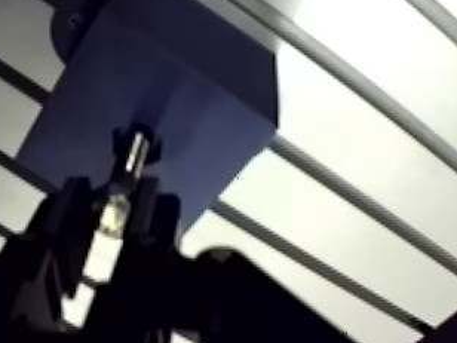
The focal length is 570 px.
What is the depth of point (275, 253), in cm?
32.0
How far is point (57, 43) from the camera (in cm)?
25.4
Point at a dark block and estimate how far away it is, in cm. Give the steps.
Position in the image: (171, 72)
Opposite edges: (67, 66), (272, 135)
Size in the image = √((272 - 67)² + (135 - 66)²) = 216 px
True size ≈ 7.6 cm
Depth = focal length × true size / size in the image = 570 × 7.6 / 216 = 20.1 cm
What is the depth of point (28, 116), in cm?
28.8
